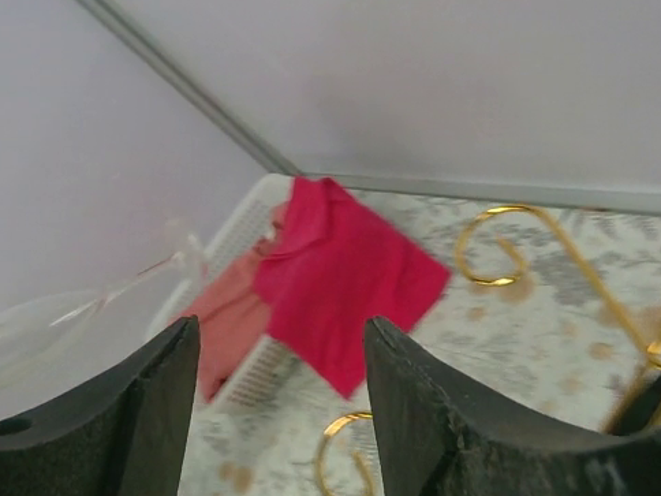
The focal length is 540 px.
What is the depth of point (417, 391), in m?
0.090
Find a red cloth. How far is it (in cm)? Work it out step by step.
Pixel: (342, 269)
Endpoints: (284, 343), (382, 219)
Apparent span = √((382 − 284)² + (343 − 219)²) = 158 px
Physical span ≈ 20.0 cm
Depth = focal length × physical span / apparent span = 540 × 20.0 / 158 = 68.4 cm
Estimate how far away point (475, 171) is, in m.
0.704
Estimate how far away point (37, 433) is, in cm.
6.7
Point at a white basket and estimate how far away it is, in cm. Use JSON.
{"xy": [269, 362], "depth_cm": 71.3}
